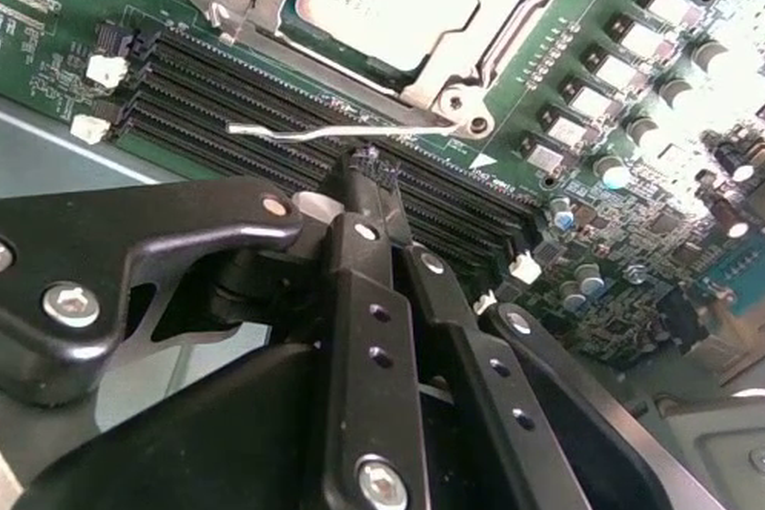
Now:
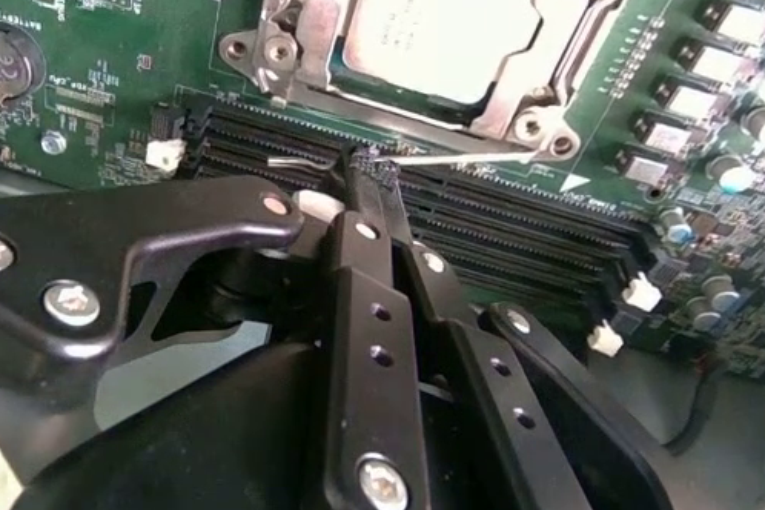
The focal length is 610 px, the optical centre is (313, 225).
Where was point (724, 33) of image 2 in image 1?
[625, 46]
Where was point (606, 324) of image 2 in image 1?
[491, 294]
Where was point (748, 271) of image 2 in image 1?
[614, 262]
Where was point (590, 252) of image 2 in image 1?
[487, 227]
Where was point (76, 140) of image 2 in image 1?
[11, 44]
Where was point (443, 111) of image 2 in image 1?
[378, 74]
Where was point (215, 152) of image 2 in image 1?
[156, 79]
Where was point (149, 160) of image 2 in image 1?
[90, 74]
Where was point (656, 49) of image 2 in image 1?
[570, 51]
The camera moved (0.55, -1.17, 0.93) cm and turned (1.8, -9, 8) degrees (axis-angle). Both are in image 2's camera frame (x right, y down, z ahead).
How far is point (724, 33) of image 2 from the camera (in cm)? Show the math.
In image 1: (625, 46)
Lens distortion: small
Without the rotation = (625, 46) rotated by (-1.8, 9, -8) degrees = (723, -2)
Shift in y = -2 - 33 = -35 px
Pixels from centre = -2 - 225 = -227 px
Depth = (focal length * move down - pixels from centre * move ahead) / shift = (610 * (-1.17) - (-227) * 0.93) / (-35) = (-713.7 - (-211.11)) / (-35) = -502.59 / (-35) = 14.4 cm
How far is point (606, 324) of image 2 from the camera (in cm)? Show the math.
In image 1: (491, 294)
Lens distortion: small
Without the rotation = (491, 294) rotated by (-1.8, 9, -8) degrees = (612, 284)
Shift in y = 284 - 324 = -40 px
Pixels from centre = 284 - 225 = 59 px
Depth = (focal length * move down - pixels from centre * move ahead) / shift = (610 * (-1.17) - 59 * 0.93) / (-40) = (-713.7 - 54.87) / (-40) = -768.57 / (-40) = 19.2 cm
